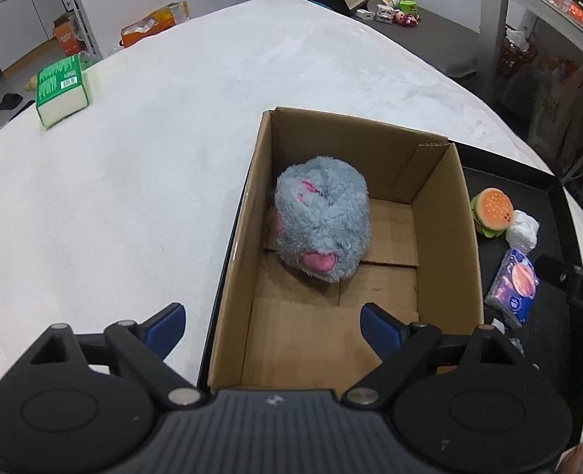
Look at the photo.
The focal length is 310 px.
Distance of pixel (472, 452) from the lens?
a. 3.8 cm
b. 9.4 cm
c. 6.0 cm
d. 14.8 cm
a. 3.8 cm
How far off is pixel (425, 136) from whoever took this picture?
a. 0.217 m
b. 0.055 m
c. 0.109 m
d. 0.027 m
a. 0.217 m
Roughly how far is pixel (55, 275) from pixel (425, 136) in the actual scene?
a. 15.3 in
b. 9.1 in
a. 15.3 in
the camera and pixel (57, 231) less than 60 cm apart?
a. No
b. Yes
b. Yes
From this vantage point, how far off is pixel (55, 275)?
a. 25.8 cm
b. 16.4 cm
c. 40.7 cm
a. 25.8 cm
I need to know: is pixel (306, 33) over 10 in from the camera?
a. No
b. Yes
b. Yes
